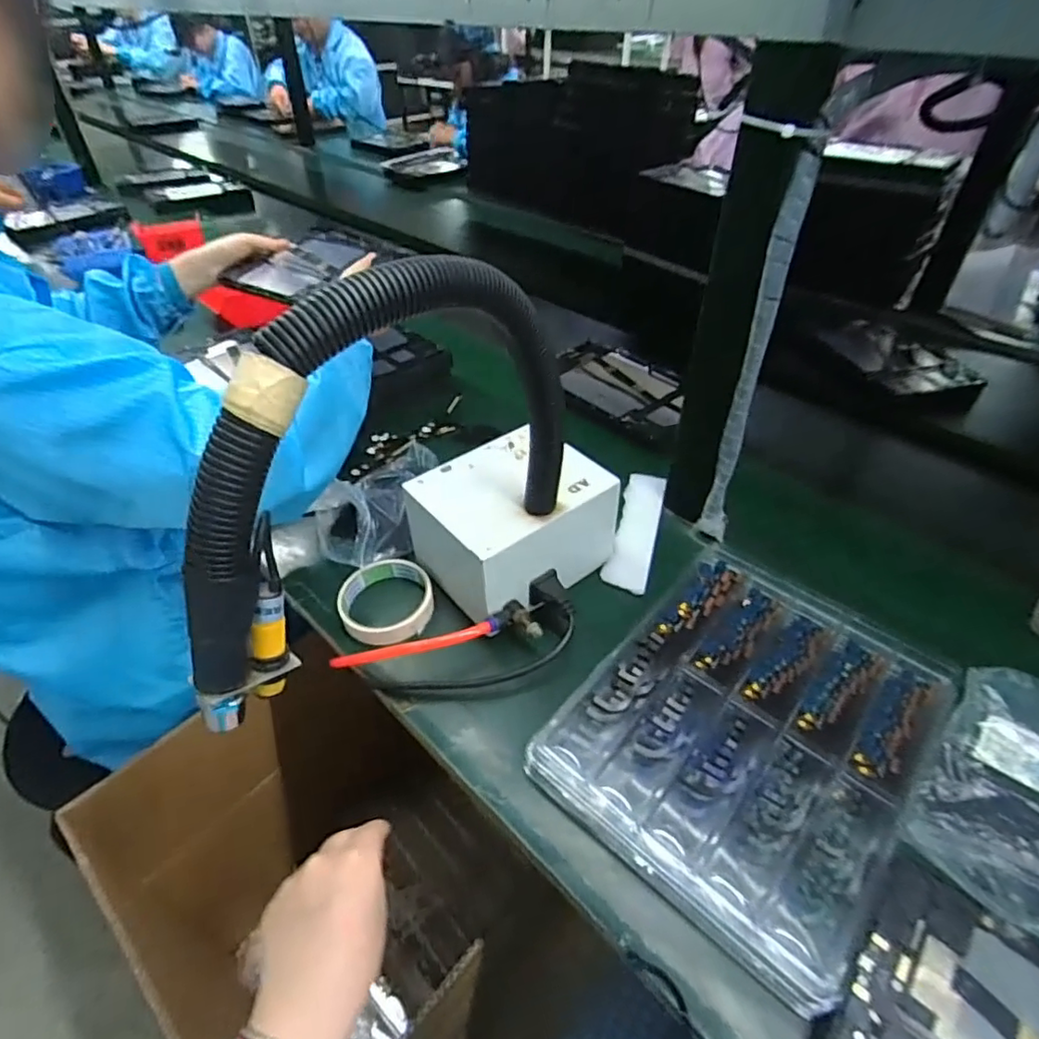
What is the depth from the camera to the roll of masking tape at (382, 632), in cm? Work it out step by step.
Edges: (336, 602), (434, 602)
Actual size across the view ≈ 9.2 cm
Size in the image = 434 − 336 = 98 px
Focal length ≈ 590 px
Depth = focal length × actual size ÷ size in the image = 590 × 9.2 ÷ 98 = 55.4 cm
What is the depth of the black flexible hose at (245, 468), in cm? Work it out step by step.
Edges: (185, 599), (550, 351)
Actual size across the view ≈ 26.0 cm
Size in the image = √((550 − 185)² + (599 − 351)²) = 441 px
Depth = focal length × actual size ÷ size in the image = 590 × 26.0 ÷ 441 = 34.8 cm
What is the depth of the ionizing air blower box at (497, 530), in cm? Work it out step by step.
Edges: (421, 566), (615, 475)
Actual size across the view ≈ 20.3 cm
Size in the image = √((615 − 421)² + (566 − 475)²) = 214 px
Depth = focal length × actual size ÷ size in the image = 590 × 20.3 ÷ 214 = 56.0 cm
